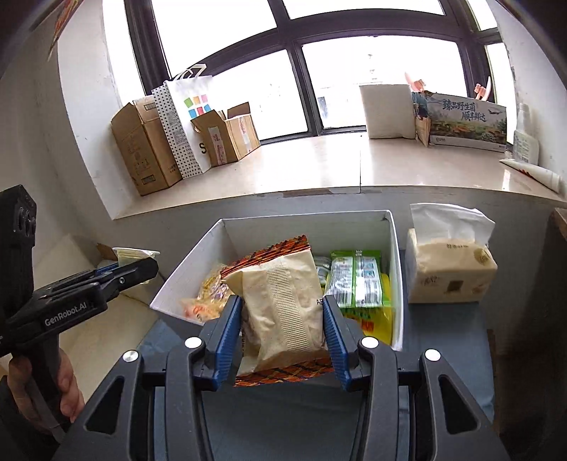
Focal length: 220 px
### Give me the depth of pixel (279, 367).
a. 0.190 meters
b. 0.097 meters
c. 0.049 meters
b. 0.097 meters

### How much further from the camera does pixel (264, 65) appear to be than pixel (276, 221)?
a. 0.235 meters
b. 0.167 meters
c. 0.332 meters
c. 0.332 meters

### Which of pixel (416, 274) and pixel (399, 212) is the camera farther from?
a. pixel (416, 274)
b. pixel (399, 212)
b. pixel (399, 212)

### depth from camera for pixel (162, 103)
a. 1.052 meters
b. 0.582 meters
b. 0.582 meters

